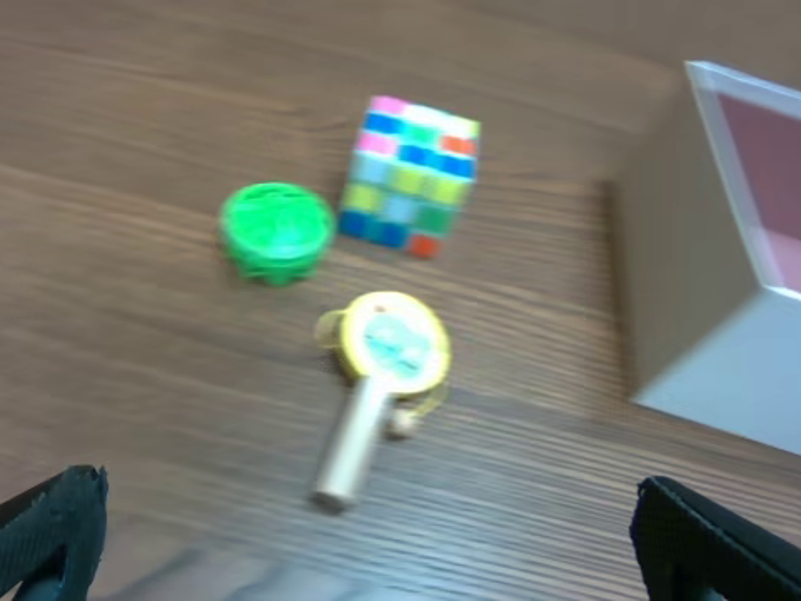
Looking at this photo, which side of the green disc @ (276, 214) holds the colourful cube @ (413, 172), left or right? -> right
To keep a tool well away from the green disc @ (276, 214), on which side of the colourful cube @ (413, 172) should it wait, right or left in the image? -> right
